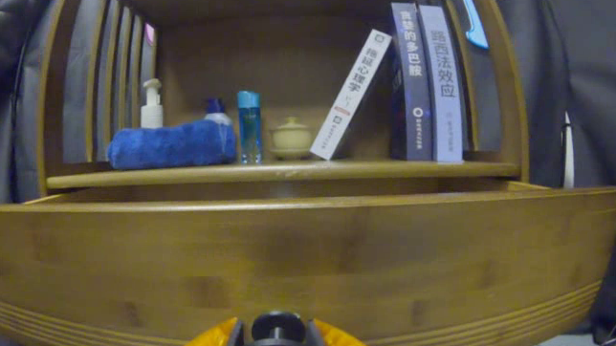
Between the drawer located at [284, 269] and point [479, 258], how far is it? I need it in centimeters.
11.9 centimetres

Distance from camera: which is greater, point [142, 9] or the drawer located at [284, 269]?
point [142, 9]

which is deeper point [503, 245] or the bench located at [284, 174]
the bench located at [284, 174]

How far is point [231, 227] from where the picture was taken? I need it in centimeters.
15.6 centimetres

